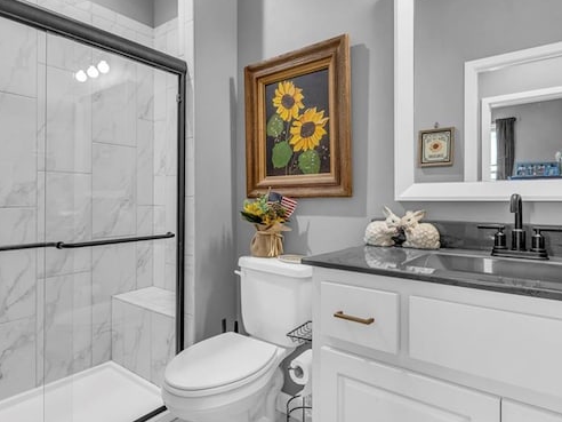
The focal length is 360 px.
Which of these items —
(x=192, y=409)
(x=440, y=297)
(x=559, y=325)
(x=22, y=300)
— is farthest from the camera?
(x=22, y=300)

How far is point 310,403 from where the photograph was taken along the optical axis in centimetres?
170

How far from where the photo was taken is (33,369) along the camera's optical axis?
1714mm

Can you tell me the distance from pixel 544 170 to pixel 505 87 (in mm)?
322

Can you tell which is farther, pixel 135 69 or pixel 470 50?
pixel 135 69

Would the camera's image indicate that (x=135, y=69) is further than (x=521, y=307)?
Yes

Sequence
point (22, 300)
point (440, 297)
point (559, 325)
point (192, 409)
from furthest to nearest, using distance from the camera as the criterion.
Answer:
point (22, 300), point (192, 409), point (440, 297), point (559, 325)

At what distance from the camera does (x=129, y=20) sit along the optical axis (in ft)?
7.91

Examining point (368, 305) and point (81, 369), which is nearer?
point (368, 305)

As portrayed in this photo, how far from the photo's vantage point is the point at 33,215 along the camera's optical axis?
172 cm

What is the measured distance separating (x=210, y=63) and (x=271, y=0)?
0.46 m

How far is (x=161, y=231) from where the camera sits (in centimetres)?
195

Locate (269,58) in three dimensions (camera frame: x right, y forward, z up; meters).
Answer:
(-0.06, 1.89, 0.80)

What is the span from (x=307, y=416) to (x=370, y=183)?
3.67ft

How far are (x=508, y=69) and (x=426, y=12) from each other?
0.39 m

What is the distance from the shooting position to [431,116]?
143 centimetres

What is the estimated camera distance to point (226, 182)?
6.66ft

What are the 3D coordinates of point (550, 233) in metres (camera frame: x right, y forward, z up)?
(0.87, 1.20, -0.07)

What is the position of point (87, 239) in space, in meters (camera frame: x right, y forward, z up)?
(-0.97, 1.82, -0.14)

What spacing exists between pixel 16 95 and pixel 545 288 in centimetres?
215

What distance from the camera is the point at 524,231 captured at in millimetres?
1187

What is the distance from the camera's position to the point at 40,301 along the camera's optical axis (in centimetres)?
173

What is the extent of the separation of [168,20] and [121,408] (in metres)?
2.39
